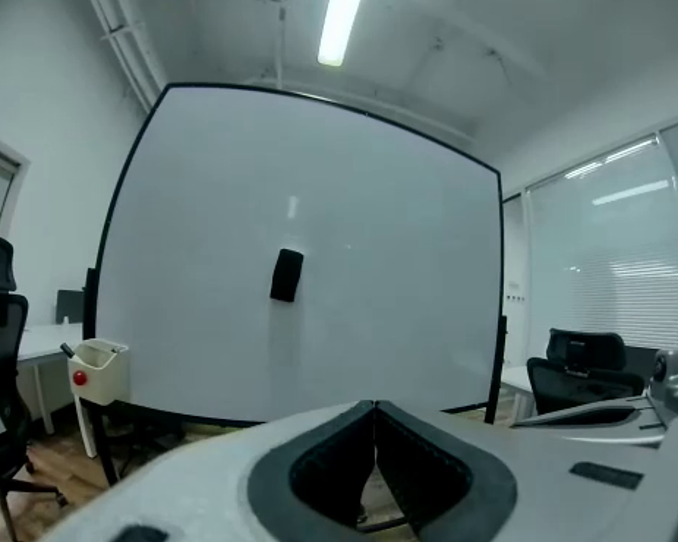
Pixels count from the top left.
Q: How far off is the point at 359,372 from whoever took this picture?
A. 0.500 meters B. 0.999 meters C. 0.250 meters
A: A
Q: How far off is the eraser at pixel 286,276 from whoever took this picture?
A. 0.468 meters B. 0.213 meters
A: A
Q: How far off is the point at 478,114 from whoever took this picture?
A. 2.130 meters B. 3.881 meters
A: A
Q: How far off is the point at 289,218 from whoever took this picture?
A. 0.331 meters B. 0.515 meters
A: B
